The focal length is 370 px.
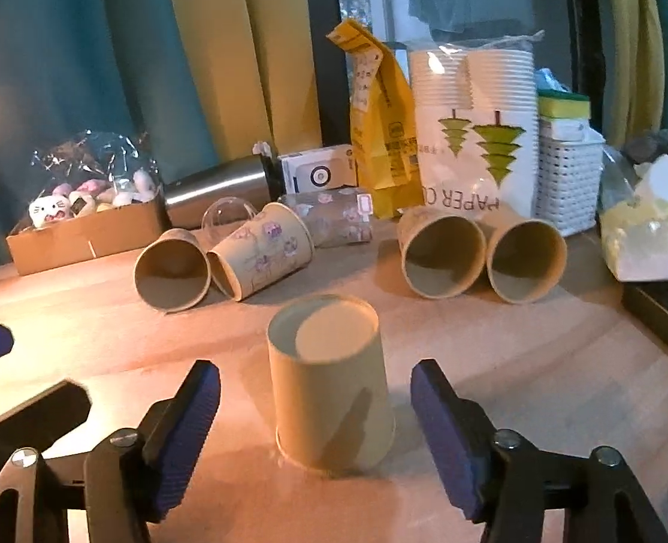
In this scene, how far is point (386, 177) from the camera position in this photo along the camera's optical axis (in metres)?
0.449

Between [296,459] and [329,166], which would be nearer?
[296,459]

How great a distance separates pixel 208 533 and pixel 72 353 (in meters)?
0.226

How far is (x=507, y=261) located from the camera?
31.9cm

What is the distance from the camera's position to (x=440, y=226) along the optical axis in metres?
0.313

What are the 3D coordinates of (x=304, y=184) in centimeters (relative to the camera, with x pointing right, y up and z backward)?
(-4.4, 13.1, -54.5)

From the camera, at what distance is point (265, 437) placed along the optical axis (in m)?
0.199

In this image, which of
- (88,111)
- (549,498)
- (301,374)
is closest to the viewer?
(549,498)

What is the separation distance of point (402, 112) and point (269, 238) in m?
0.244

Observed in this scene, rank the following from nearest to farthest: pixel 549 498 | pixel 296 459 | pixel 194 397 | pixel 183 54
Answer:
pixel 549 498
pixel 194 397
pixel 296 459
pixel 183 54

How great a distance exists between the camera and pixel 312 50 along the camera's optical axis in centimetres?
47.4

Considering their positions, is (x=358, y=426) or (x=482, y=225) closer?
(x=358, y=426)

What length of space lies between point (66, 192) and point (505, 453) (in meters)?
0.568

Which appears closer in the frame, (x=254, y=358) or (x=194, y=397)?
(x=194, y=397)

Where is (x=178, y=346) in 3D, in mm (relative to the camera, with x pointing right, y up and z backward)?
(-126, -62, -278)

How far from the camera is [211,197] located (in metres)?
0.475

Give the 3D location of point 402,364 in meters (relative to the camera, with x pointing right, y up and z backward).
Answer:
(0.047, -0.063, -0.243)

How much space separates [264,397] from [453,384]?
0.402 feet

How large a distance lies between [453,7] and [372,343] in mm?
1545

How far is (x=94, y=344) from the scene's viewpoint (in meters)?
0.280

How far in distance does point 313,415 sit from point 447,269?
0.716ft

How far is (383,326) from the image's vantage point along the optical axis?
0.925 feet

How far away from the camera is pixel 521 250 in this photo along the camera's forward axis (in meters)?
0.310
